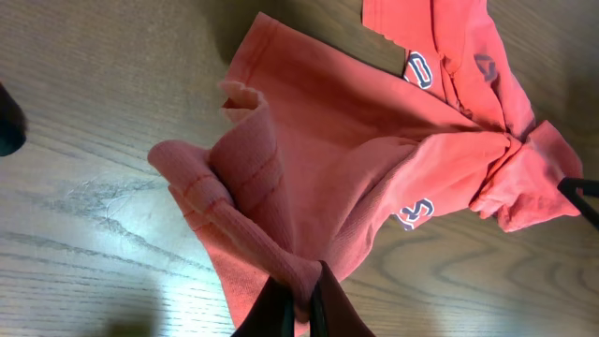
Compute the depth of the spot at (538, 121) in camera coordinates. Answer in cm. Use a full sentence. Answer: In this image, the depth of the spot at (538, 121) is roughly 41.4 centimetres.
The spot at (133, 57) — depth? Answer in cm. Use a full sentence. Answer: The spot at (133, 57) appears at a camera distance of 24.5 centimetres.
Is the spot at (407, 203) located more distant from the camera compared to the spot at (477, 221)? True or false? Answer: false
